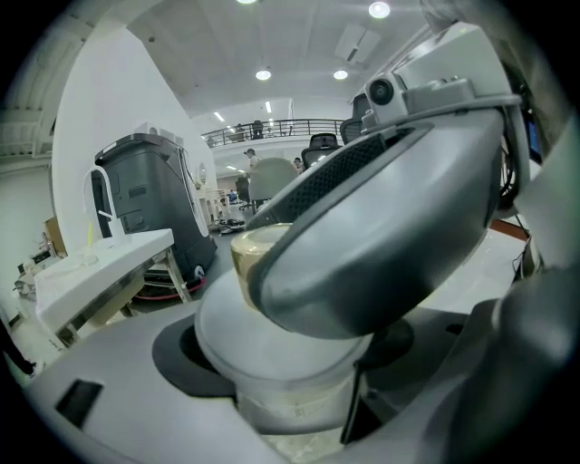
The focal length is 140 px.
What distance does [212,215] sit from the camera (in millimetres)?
3098

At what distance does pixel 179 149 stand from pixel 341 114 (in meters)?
7.162

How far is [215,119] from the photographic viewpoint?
463.9 cm

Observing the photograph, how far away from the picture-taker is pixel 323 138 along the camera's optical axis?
1286 mm

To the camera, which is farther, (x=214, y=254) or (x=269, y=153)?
(x=269, y=153)

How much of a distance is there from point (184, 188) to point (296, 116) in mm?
6451

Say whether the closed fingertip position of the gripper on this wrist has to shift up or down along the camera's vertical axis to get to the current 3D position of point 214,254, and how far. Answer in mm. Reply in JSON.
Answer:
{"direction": "down", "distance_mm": 174}

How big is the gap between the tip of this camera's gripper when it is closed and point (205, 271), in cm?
112.3

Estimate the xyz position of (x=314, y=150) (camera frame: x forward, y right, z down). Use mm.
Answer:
(1355, 266, -875)

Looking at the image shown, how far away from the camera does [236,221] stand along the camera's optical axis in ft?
7.153

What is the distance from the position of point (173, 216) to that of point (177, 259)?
27.2cm

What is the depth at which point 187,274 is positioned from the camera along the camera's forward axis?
0.760m

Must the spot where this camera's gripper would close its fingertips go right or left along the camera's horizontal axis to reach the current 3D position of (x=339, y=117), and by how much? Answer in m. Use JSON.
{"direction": "right", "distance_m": 2.298}

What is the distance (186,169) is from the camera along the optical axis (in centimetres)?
86.1

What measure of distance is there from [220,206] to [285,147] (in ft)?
12.230

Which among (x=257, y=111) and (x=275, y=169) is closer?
(x=275, y=169)

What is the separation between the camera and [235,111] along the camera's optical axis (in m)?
4.604

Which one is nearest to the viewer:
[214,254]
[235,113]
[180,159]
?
[180,159]

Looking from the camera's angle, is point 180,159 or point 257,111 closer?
point 180,159

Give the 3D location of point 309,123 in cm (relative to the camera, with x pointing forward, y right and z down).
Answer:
(511.0, 88.1, -474.8)

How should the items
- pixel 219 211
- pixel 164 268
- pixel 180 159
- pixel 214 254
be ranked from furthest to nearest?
pixel 219 211
pixel 214 254
pixel 180 159
pixel 164 268

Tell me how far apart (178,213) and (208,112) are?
6.882 m

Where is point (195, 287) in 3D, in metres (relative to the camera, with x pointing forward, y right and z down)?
(0.762, -0.619, 0.373)

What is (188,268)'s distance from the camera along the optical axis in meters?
0.763

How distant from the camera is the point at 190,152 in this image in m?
2.496

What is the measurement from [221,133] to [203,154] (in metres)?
2.732

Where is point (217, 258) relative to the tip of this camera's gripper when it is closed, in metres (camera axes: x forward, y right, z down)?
(1.127, -0.715, 0.217)
